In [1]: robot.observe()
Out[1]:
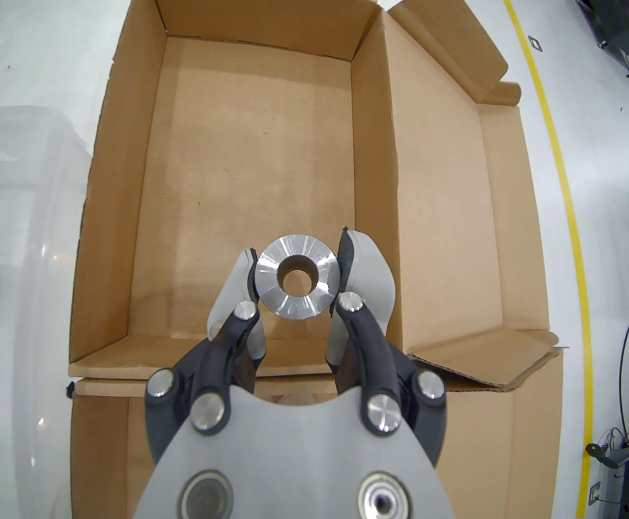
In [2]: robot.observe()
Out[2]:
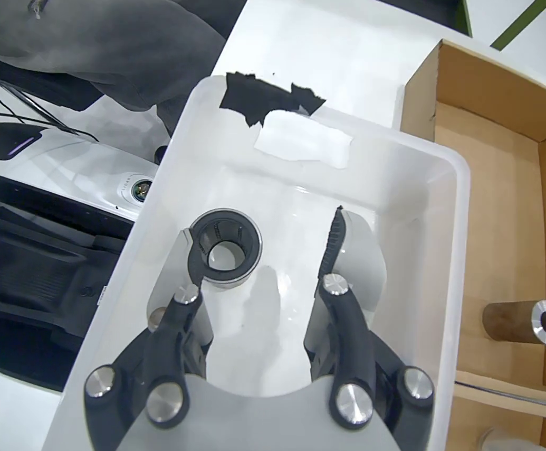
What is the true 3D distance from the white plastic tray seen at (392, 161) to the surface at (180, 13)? 0.379 m.
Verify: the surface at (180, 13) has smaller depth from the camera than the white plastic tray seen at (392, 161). Nope.
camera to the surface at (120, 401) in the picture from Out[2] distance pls 0.063 m.
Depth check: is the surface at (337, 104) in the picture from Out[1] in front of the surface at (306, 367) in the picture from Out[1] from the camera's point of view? Nope.
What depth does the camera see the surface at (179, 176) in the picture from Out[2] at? 0.165 m.
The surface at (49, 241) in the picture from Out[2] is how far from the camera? 0.495 m.
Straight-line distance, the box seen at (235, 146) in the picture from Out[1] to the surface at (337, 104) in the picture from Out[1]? 0.122 m.
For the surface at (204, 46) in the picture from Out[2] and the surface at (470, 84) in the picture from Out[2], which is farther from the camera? The surface at (204, 46) in the picture from Out[2].
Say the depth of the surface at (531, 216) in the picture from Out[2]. 0.286 m.
